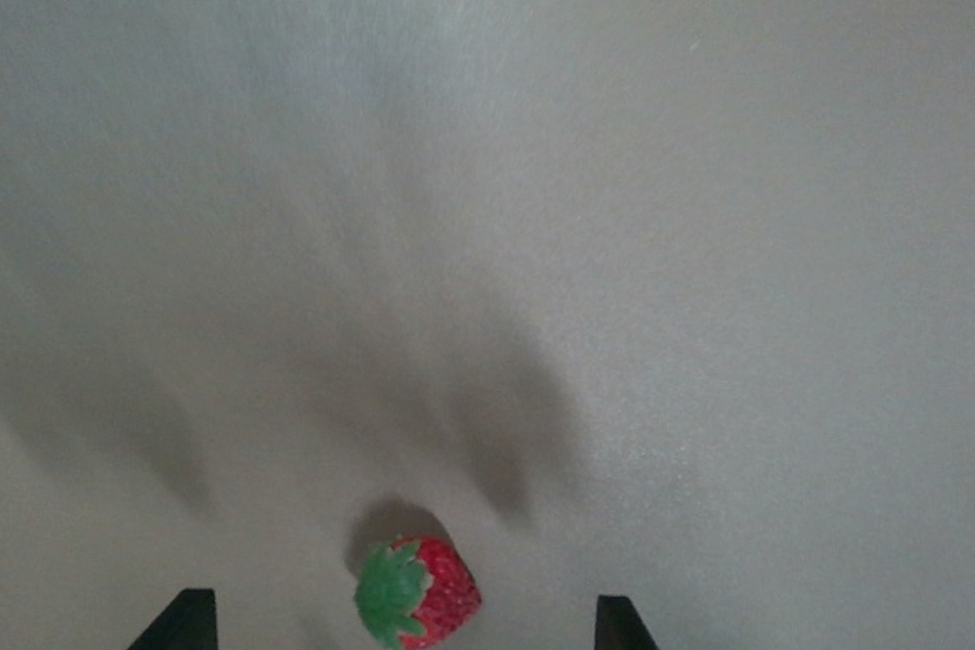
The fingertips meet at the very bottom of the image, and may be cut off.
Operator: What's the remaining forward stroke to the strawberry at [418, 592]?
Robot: ~0.4 inches
